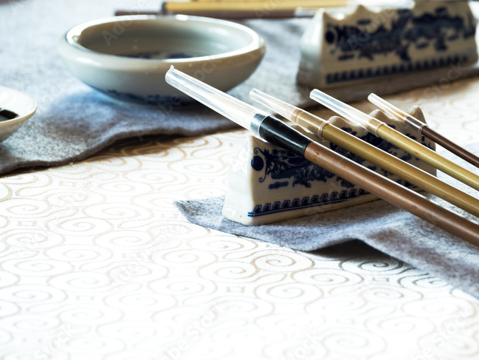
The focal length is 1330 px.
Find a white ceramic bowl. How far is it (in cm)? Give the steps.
Pixel: (154, 52)
Edge pixels: (63, 55), (263, 52)
Apparent size = sqrt((263 - 63)^2 + (55 - 52)^2) = 200 px
Physical size: about 12.3 cm
Depth = focal length * physical size / apparent size = 1330 * 12.3 / 200 = 81.8 cm
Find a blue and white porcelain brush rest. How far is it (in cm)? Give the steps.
Pixel: (303, 180)
Edge pixels: (225, 199), (433, 143)
Apparent size = sqrt((433 - 225)^2 + (199 - 143)^2) = 215 px
Physical size: about 10.3 cm
Depth = focal length * physical size / apparent size = 1330 * 10.3 / 215 = 63.7 cm
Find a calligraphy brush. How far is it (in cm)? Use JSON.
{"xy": [398, 196], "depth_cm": 59.0}
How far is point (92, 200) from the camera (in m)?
0.674
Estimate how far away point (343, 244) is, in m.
0.630
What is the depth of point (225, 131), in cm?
78.7
